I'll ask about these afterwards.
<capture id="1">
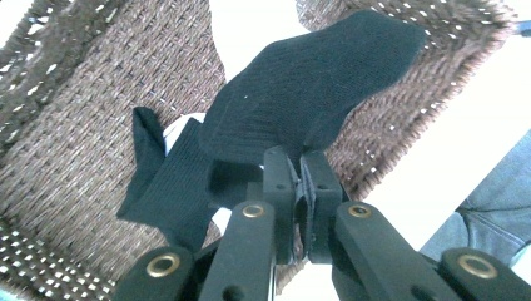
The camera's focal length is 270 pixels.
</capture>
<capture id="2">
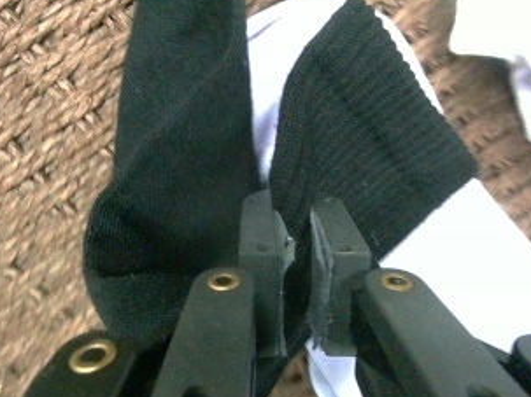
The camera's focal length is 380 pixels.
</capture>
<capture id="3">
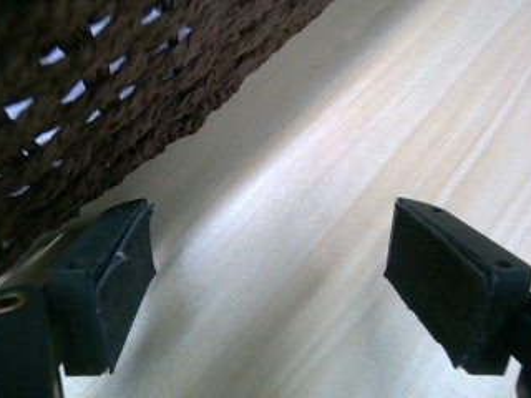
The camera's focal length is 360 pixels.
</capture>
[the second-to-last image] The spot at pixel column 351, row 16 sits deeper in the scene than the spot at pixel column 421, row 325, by 1.1 inches.
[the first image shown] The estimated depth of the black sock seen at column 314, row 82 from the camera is 5.4 inches.
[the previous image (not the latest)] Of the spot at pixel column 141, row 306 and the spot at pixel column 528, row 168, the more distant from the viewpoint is the spot at pixel column 528, row 168.
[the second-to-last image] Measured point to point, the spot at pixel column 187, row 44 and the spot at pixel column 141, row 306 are 2.5 inches apart.
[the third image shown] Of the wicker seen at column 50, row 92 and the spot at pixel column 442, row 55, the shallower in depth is the wicker seen at column 50, row 92.
